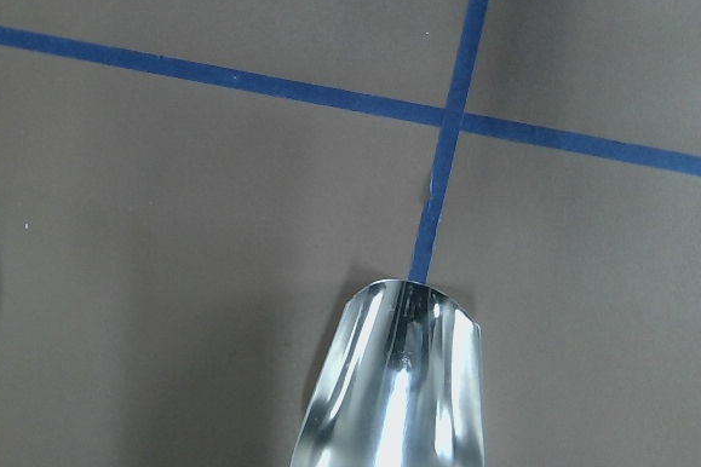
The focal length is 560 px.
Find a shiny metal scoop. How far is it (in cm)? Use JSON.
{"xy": [388, 459], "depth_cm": 28.8}
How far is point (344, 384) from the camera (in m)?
0.292
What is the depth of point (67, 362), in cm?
32.0
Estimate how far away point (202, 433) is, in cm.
31.9
